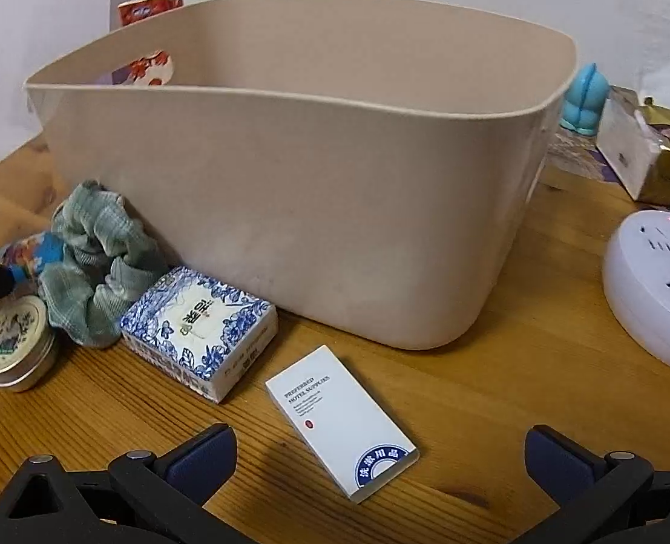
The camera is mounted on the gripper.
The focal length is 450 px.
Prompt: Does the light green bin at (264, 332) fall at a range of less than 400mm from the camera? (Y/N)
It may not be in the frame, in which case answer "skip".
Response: skip

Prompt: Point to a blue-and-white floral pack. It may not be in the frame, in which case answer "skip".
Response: (197, 331)

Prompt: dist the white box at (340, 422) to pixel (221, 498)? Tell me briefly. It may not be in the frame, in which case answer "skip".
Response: Straight line: 55mm.

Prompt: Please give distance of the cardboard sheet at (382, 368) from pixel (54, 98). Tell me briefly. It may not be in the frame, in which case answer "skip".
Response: skip

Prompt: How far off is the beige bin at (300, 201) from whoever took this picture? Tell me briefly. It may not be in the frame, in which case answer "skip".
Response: Estimated at 157mm.

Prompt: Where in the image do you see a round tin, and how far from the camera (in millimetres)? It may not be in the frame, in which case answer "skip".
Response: (16, 342), 186mm

